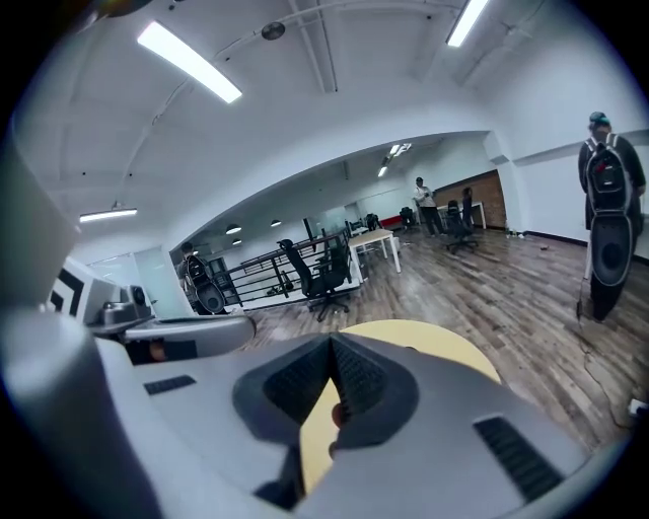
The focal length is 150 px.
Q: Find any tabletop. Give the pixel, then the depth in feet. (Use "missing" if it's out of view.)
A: (426, 340), 1.3 ft
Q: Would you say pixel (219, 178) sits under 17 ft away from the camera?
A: Yes
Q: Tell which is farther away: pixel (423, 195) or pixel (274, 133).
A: Pixel (423, 195)
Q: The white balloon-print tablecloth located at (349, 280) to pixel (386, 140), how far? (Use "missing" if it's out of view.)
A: missing
